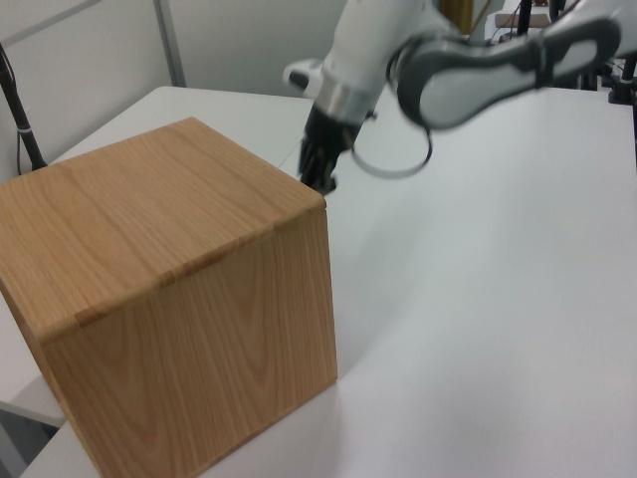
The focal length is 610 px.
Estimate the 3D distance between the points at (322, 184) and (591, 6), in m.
0.390
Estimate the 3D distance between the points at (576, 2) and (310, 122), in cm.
35.8
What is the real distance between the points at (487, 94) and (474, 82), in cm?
2.5
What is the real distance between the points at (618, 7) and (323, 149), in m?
0.394
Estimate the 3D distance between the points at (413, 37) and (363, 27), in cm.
6.7
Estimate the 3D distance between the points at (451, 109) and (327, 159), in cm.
20.9
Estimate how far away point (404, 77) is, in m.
0.704
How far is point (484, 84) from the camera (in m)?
0.690
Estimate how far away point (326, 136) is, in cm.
82.7
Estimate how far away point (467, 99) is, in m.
0.694
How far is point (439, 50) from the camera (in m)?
0.689
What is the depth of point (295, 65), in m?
0.816
